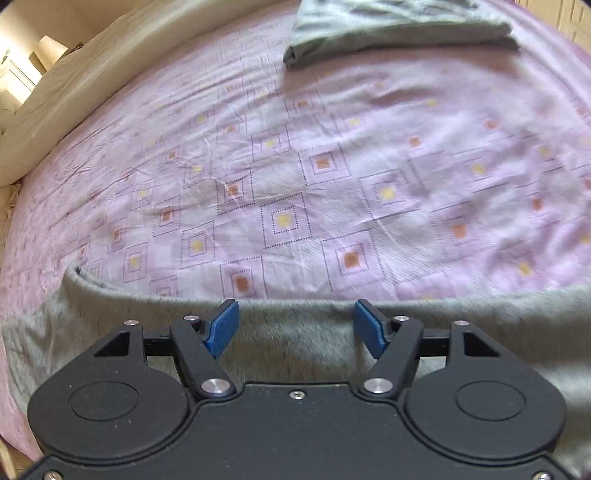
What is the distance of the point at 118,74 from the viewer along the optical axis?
17.38 inches

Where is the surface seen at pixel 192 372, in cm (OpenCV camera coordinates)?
(-2.8, 3.5, 6.4)

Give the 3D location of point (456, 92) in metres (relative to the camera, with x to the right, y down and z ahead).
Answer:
(0.151, -0.143, 0.204)

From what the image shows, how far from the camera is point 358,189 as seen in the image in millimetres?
198

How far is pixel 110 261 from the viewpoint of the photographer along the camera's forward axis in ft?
0.83

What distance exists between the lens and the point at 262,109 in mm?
266

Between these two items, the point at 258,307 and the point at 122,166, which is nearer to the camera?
the point at 258,307

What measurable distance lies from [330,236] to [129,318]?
0.18 m

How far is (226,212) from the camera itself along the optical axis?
22.8 cm

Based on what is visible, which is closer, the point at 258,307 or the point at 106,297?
the point at 258,307

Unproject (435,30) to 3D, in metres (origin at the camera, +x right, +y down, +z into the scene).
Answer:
(0.159, -0.244, 0.219)

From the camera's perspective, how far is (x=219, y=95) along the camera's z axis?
301 millimetres

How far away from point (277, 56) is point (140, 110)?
245 millimetres

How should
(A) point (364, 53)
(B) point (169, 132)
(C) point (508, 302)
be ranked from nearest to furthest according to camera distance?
1. (C) point (508, 302)
2. (A) point (364, 53)
3. (B) point (169, 132)

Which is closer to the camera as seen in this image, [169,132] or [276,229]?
[276,229]

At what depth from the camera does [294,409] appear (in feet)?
0.17

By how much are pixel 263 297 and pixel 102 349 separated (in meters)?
0.13

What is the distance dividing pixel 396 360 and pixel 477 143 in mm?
198

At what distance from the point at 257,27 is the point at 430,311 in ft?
1.60

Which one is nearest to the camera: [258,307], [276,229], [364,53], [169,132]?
[258,307]

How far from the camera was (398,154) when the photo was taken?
19.9cm

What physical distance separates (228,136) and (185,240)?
0.12 m

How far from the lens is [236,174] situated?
23.9cm
